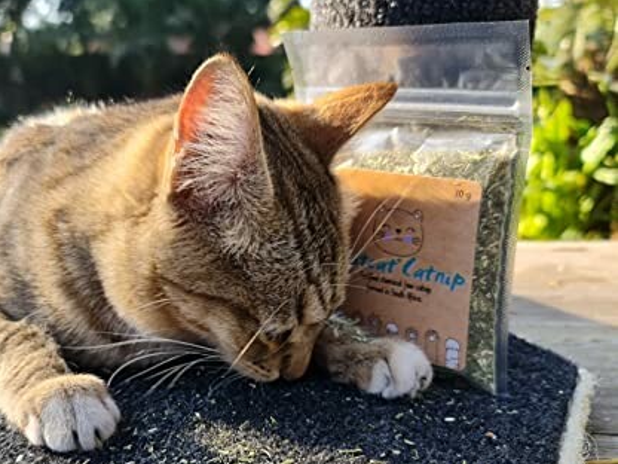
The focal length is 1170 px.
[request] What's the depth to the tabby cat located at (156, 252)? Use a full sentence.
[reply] The camera depth at the tabby cat located at (156, 252) is 48.6 centimeters.
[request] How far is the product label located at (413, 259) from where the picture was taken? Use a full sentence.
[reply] The product label located at (413, 259) has a depth from the camera of 52.0 centimeters.
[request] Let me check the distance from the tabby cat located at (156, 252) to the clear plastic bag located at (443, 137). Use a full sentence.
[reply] The distance from the tabby cat located at (156, 252) to the clear plastic bag located at (443, 137) is 13.8 centimeters.
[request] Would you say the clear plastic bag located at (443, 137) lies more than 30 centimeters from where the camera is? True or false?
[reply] True.
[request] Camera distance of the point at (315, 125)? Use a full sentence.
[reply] In this image, the depth of the point at (315, 125) is roughly 51.8 centimeters.
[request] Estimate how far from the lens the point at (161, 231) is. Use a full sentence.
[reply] The camera sees the point at (161, 231) at a depth of 48.3 centimeters.
